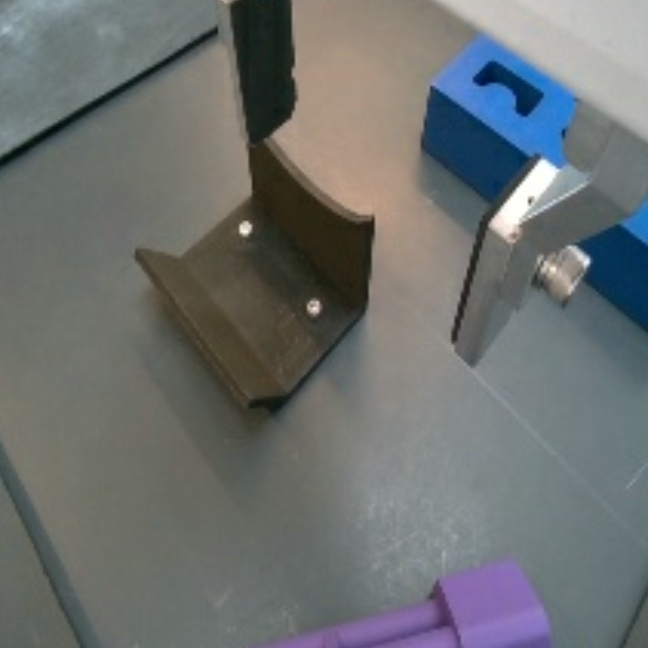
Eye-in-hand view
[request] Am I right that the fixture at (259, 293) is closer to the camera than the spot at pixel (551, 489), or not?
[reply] no
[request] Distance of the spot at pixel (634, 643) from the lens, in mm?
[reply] around 246 mm
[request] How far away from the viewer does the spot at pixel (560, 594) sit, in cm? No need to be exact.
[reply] around 27 cm
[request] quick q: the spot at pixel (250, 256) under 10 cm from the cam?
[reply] no
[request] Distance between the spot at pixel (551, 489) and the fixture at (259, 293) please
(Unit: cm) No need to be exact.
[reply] around 21 cm
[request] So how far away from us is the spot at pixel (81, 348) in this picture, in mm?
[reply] around 333 mm
